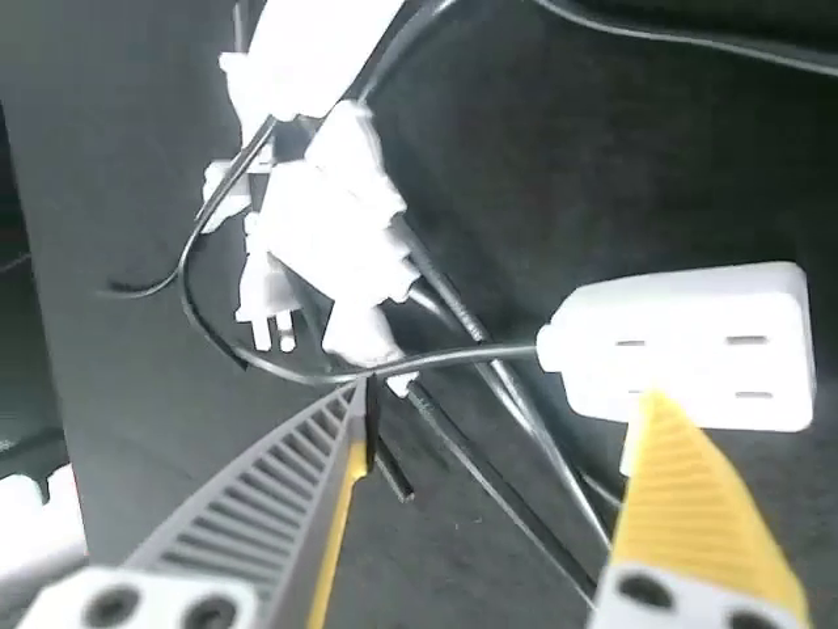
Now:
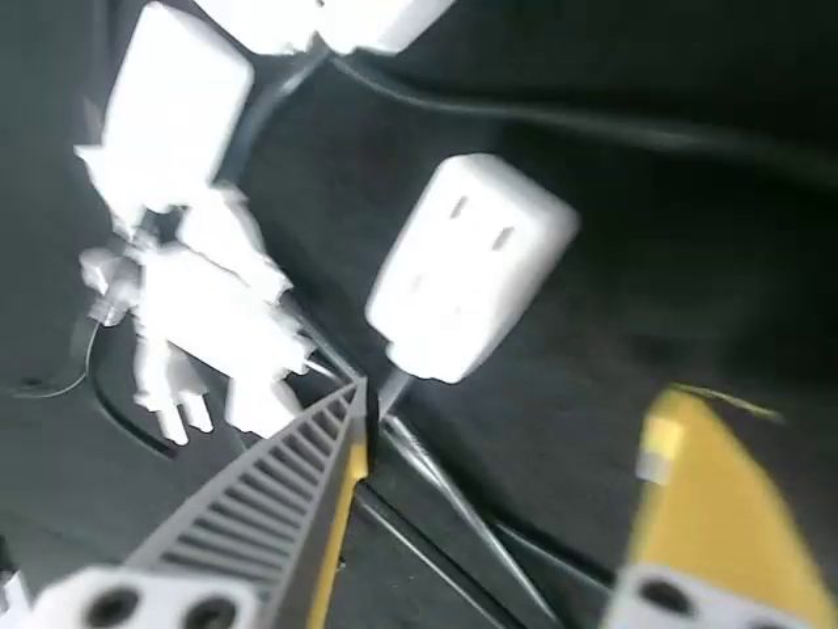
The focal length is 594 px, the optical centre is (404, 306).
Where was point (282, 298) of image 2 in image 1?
[393, 219]
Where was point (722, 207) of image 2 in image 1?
out of view
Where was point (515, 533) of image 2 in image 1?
[599, 487]
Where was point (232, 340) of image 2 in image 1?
[342, 254]
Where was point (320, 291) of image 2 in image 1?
[435, 217]
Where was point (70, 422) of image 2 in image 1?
[154, 323]
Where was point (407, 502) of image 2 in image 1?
[490, 444]
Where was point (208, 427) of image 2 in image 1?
[291, 346]
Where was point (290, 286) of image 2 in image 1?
[402, 207]
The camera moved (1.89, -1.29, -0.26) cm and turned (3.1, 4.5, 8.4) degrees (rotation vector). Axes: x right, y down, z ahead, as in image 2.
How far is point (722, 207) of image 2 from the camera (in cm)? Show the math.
Match in image 1: out of view, so can't triangulate
Depth ≈ 12.2 cm
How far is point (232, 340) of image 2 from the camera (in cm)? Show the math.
Match in image 1: (342, 254)
Lens distortion: small
Corrected for the turn = (342, 254) rotated by (-3.1, -4.5, -8.4) degrees = (290, 299)
Shift in x = 290 - 232 = 58 px
Pixels from centre = 290 - 404 = -114 px
Depth = (focal length * move right - pixels from centre * move ahead) / shift = (594 * 1.89 - (-114) * (-0.26)) / 58 = (1122.66 - 29.64) / 58 = 1093.02 / 58 = 18.8 cm
